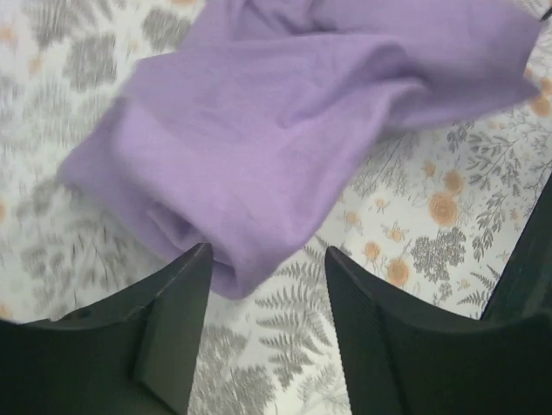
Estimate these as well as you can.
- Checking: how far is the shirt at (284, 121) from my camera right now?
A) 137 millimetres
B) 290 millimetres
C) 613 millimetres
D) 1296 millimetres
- B
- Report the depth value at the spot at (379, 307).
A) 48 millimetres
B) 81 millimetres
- B
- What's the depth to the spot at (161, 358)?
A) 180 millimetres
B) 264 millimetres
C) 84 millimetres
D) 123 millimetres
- C
